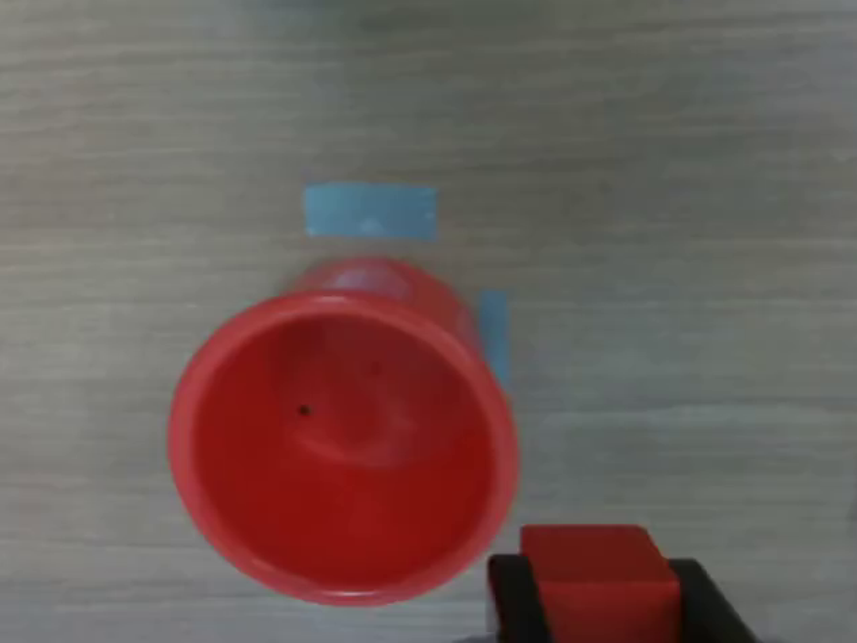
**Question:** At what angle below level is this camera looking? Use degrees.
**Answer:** 71 degrees

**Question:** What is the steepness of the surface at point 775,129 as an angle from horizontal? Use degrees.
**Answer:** 0 degrees

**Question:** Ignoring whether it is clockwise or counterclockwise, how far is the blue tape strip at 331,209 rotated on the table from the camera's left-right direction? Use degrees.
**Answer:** 2 degrees

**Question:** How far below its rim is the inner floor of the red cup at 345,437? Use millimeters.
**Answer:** 75 millimetres

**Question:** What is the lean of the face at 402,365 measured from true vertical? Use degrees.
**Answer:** 83 degrees

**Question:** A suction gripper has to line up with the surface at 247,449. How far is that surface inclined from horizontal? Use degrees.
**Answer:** 86 degrees

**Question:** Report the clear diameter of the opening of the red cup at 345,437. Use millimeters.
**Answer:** 85 millimetres

